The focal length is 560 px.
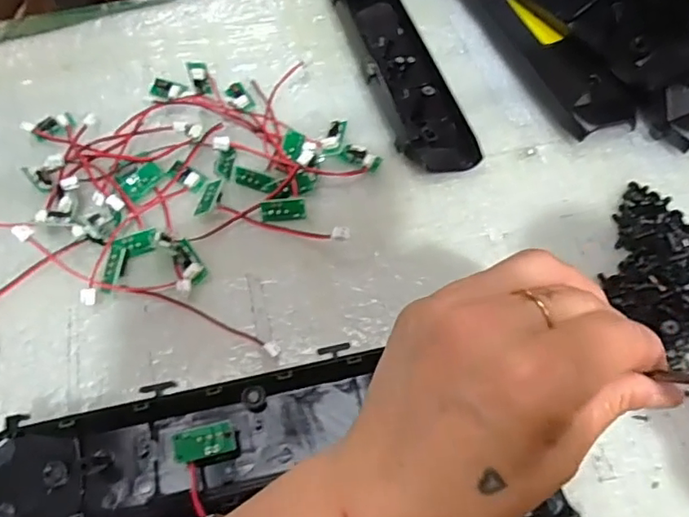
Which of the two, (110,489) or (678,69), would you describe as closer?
(110,489)

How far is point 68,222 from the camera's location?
34.9 centimetres

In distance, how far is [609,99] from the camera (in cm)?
38.3

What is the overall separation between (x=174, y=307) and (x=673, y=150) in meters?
0.341

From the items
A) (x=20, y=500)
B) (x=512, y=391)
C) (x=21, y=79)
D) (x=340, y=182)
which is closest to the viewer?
(x=512, y=391)

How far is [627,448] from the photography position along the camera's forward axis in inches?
11.77

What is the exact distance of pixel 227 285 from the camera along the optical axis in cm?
33.8

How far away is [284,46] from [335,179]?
0.139 meters

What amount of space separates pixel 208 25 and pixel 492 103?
0.233 m

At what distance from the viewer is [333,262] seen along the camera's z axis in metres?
0.350

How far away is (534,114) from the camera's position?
0.406m

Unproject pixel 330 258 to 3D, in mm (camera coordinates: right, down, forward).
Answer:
(-9, 0, 350)

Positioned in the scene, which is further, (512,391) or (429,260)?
(429,260)

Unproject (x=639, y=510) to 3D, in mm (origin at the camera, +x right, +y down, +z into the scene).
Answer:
(144, 124, 284)

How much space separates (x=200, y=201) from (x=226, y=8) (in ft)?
0.634

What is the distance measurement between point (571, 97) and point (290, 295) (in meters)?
0.232

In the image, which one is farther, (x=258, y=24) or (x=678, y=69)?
(x=258, y=24)

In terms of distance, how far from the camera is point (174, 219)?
0.360 metres

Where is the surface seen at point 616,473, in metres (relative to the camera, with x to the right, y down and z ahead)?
(0.137, 0.109, 0.292)

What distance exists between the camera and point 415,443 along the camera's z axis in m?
0.172

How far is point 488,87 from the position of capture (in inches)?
16.65

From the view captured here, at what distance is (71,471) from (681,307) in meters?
0.341

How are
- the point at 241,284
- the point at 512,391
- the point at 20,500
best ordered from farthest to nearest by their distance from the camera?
the point at 241,284, the point at 20,500, the point at 512,391
